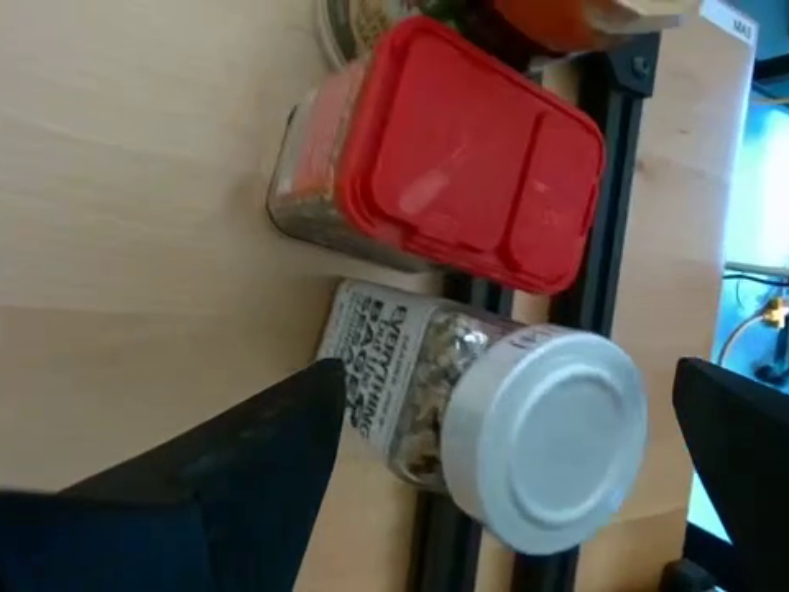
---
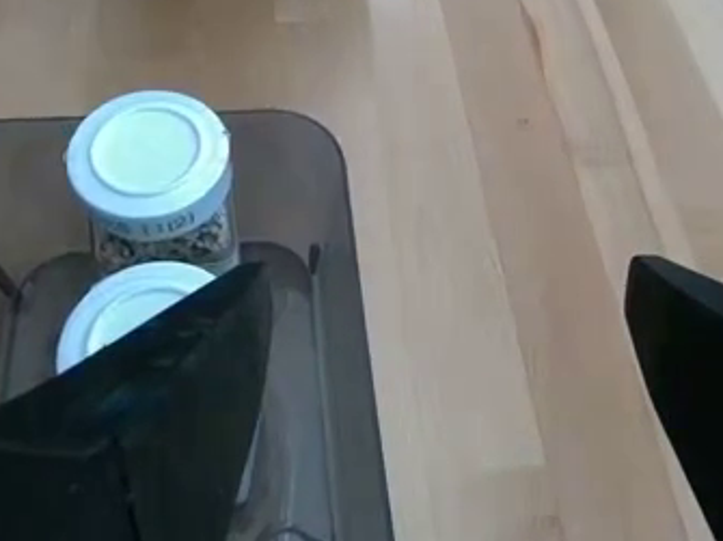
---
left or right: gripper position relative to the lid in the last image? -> Right
